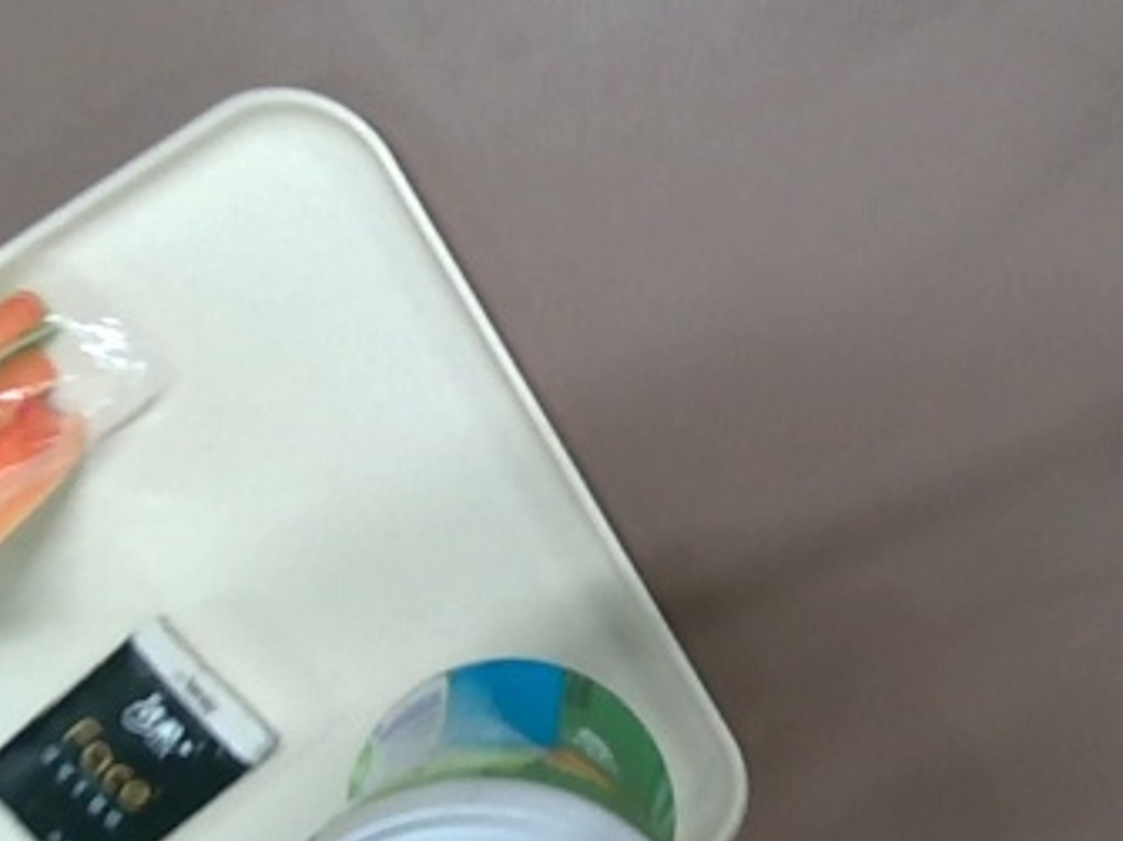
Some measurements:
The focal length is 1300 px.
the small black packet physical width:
0.052 metres
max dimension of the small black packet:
0.074 metres
